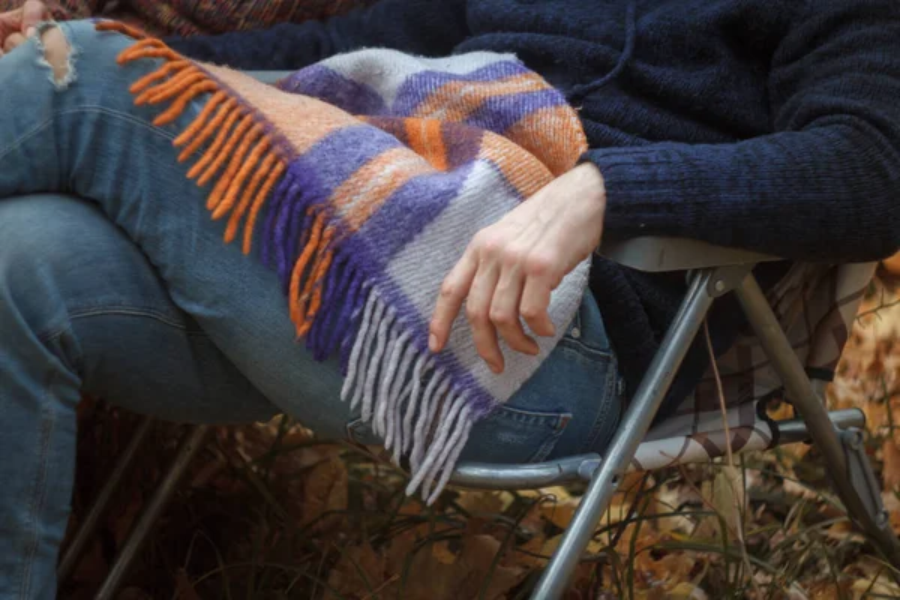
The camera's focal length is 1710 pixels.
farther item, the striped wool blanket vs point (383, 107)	point (383, 107)
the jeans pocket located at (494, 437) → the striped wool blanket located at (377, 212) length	0.6 feet
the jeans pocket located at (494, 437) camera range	4.1 feet
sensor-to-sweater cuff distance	3.8 feet
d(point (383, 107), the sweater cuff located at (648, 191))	1.0 feet
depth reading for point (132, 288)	4.0 feet
